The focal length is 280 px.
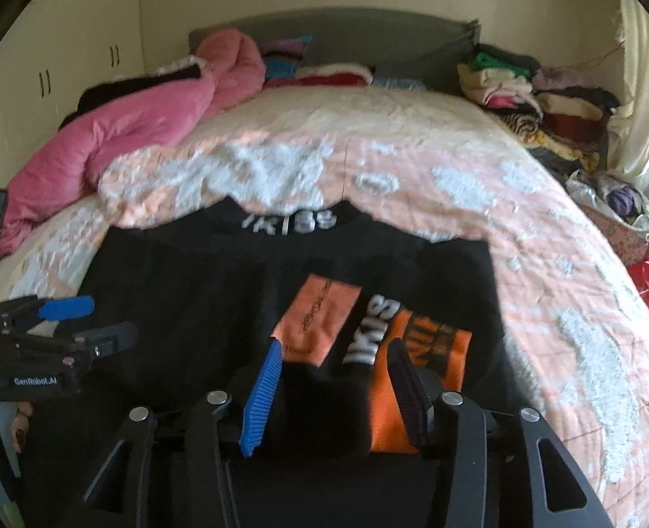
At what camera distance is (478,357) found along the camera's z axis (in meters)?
0.146

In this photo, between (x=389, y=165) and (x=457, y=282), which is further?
(x=389, y=165)

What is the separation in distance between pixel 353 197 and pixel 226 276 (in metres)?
0.190

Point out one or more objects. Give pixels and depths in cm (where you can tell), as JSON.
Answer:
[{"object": "pink duvet", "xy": [127, 131], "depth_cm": 47.8}, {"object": "curtain", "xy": [640, 95]}, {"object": "headboard", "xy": [337, 37]}]

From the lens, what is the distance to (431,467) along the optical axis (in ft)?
0.349

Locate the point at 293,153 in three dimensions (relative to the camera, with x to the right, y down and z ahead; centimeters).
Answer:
(-5.5, -19.3, 44.9)

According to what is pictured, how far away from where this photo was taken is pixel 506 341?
16.6 cm

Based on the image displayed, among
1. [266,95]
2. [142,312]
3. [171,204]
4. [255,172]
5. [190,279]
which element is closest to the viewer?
[142,312]

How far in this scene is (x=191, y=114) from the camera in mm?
602

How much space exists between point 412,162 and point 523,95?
1.230 metres

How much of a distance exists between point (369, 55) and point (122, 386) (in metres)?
1.956

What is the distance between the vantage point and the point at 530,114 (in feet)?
3.155

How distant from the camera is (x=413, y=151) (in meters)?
0.484

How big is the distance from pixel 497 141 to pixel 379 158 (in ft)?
1.511

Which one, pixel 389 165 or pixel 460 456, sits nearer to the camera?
pixel 460 456

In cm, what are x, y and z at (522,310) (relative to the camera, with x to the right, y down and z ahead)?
(17.3, 3.9, 19.2)

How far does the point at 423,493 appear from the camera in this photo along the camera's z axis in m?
0.095

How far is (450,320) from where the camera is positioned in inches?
6.76
